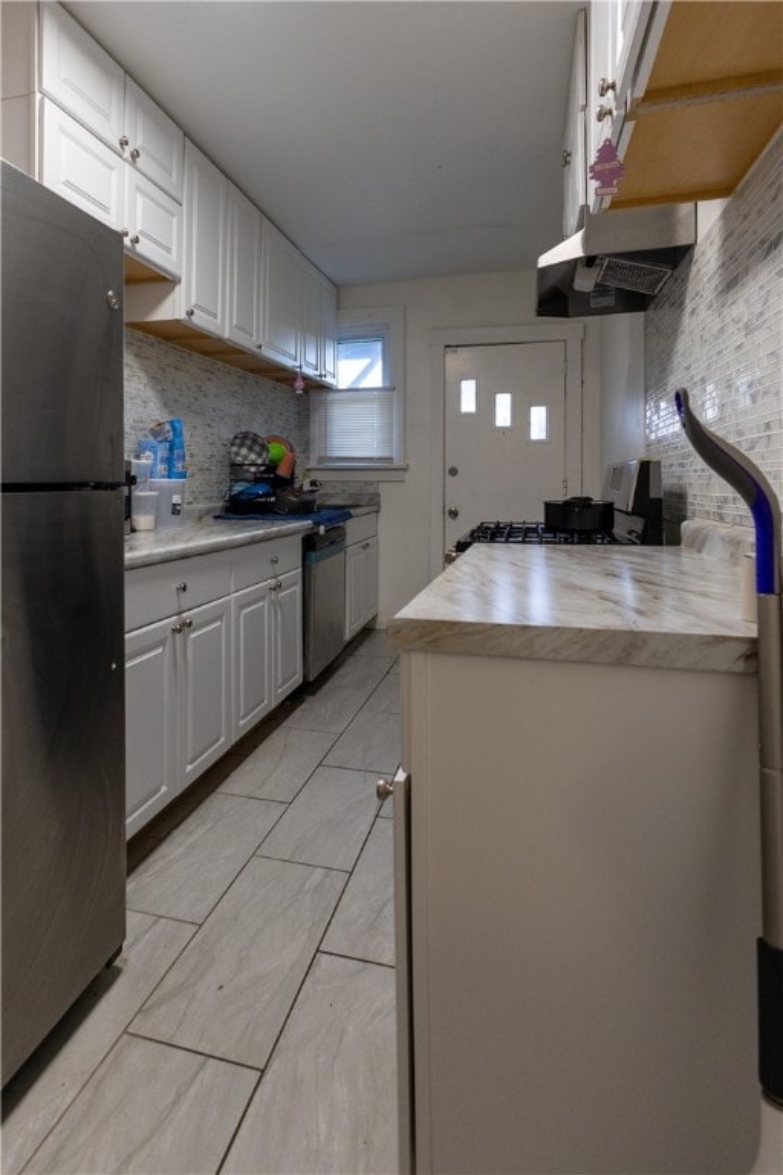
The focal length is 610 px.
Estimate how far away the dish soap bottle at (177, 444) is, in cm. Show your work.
Edges: (178, 418), (177, 479)
Physical size: about 26.8 cm
Size in the image = sqrt((178 - 177)^2 + (479 - 418)^2) = 61 px
Depth = focal length * physical size / size in the image = 610 * 26.8 / 61 = 268.0 cm
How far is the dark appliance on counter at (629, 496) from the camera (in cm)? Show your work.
Edges: (634, 459), (634, 543)
Physical size: about 25.3 cm
Size in the image = 543 - 459 = 84 px
Depth = focal length * physical size / size in the image = 610 * 25.3 / 84 = 183.7 cm
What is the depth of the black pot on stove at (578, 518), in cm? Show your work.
Edges: (543, 516), (614, 516)
Physical size: about 22.9 cm
Size in the image = 614 - 543 = 71 px
Depth = focal length * physical size / size in the image = 610 * 22.9 / 71 = 196.7 cm
